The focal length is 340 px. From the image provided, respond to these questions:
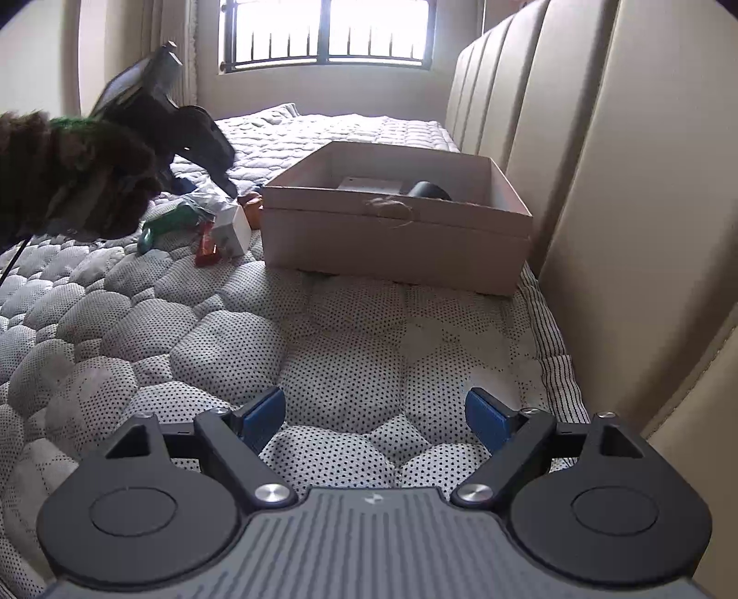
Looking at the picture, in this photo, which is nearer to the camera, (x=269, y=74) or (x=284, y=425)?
(x=284, y=425)

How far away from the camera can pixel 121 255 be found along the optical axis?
0.287m

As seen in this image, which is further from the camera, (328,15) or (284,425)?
(328,15)

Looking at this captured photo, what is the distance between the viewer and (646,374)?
0.127 meters

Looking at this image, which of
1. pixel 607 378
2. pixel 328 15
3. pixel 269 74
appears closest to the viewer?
pixel 607 378

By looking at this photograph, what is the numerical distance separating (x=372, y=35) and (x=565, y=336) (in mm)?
2254

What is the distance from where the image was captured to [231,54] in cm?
173.3

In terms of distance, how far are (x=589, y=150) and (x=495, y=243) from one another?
109mm

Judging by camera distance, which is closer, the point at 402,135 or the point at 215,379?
the point at 215,379

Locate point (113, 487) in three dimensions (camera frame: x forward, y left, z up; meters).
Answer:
(0.045, 0.050, -0.034)

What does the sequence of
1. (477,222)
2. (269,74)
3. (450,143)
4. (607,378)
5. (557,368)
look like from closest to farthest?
(607,378) → (557,368) → (477,222) → (450,143) → (269,74)

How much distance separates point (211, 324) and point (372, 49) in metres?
2.226

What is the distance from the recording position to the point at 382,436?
6.26 inches

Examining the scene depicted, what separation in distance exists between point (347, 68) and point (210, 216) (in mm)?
2039

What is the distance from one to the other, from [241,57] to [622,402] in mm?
2619

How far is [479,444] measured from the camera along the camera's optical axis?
15.7 cm

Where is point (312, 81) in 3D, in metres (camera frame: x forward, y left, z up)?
(1.828, 0.398, 1.463)

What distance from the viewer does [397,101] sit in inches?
73.68

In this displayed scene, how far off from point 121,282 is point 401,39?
2210 mm

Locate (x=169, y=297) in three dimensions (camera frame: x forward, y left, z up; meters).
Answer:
(0.241, 0.164, 0.009)

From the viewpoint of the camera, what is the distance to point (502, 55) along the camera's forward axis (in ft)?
1.413

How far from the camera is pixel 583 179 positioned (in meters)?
0.213

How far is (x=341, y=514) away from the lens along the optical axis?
0.167 feet
